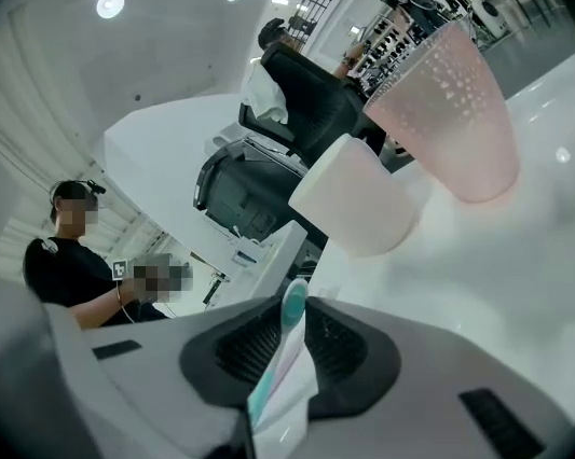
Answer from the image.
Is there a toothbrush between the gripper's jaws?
Yes, there is.
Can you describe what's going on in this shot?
A gripper with dark jaws has a toothbrush between them, over a glossy white surface with two pale cups on it. The view is strongly tilted, with an office chair behind the table. A person in a black top and headgear is off to the left, with their face pixelated.
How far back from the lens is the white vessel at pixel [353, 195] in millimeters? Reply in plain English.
Somewhere near 111 mm.
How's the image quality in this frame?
It's fairly soft with a tilted wide-angle view, and some areas are pixelated.
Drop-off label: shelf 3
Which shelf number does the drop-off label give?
The label gives shelf 3.
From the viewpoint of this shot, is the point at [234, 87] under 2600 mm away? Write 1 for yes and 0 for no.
0
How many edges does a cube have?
12 edges
